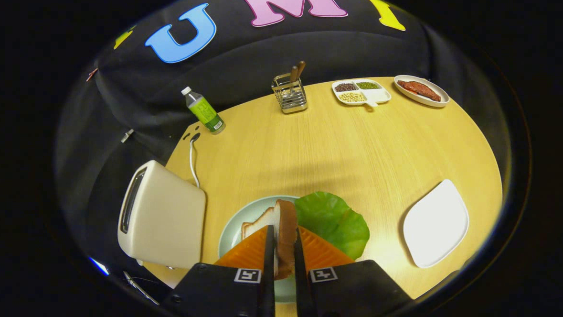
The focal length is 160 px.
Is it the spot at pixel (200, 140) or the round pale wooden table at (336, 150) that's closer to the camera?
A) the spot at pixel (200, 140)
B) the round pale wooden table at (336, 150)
B
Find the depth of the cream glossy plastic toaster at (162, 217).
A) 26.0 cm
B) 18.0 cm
B
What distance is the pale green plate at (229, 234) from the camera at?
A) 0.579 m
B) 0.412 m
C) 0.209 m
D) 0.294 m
C
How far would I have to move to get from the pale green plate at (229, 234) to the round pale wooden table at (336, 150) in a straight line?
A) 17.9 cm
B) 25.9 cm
B
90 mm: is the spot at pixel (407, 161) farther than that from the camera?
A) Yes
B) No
A
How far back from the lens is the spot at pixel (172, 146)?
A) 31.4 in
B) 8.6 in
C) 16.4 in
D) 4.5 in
A
